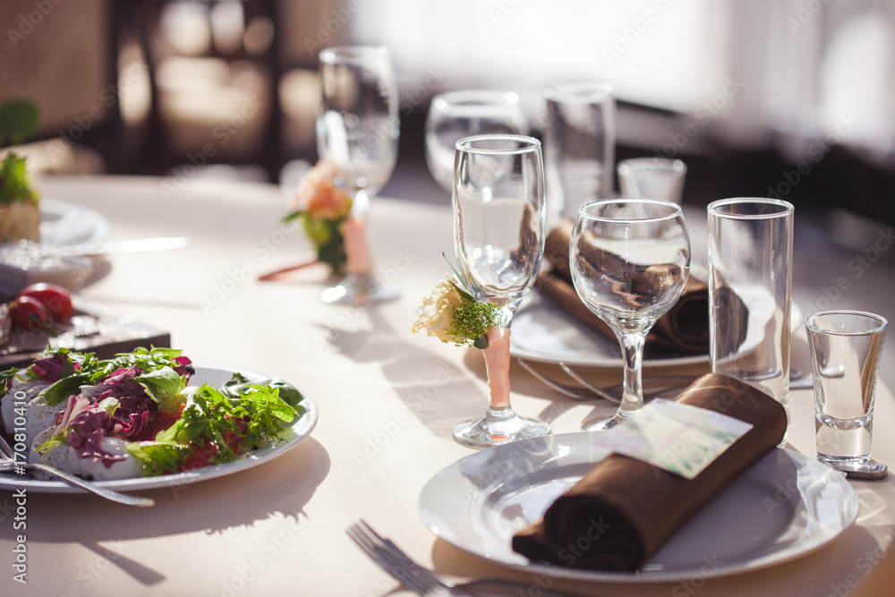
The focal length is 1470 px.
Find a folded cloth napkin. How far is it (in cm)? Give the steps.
Location: (650, 491)
Edges: (529, 558), (779, 403)
Size in the image = √((779 − 529)² + (558 − 403)²) = 294 px
Actual size ≈ 15.7 cm
Depth = focal length × actual size / size in the image = 1470 × 15.7 / 294 = 78.5 cm
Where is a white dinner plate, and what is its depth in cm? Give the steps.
Location: (712, 536)
Edges: (422, 500), (852, 518)
Size in the image = √((852 − 422)² + (518 − 500)²) = 430 px
Actual size ≈ 24.3 cm
Depth = focal length × actual size / size in the image = 1470 × 24.3 / 430 = 83.1 cm
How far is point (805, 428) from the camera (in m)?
0.969
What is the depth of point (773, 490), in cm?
84.4
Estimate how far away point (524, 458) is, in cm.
88.8
